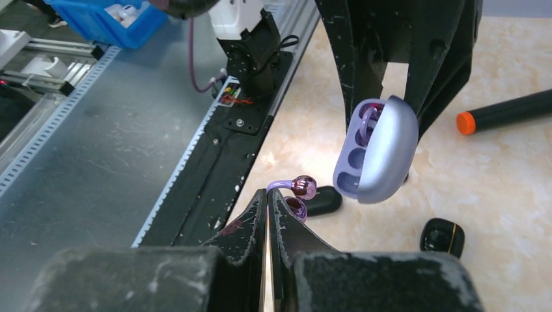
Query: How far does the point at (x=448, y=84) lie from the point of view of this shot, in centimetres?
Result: Close to 17.9 cm.
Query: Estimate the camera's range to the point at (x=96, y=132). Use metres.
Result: 0.579 m.
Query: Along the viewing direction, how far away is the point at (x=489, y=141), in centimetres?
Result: The point at (x=489, y=141) sits about 39.5 cm away.
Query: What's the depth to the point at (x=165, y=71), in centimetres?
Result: Roughly 62.5 cm.
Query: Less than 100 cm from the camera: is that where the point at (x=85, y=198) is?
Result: yes
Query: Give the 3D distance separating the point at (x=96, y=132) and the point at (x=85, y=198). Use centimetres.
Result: I get 15.2 cm.
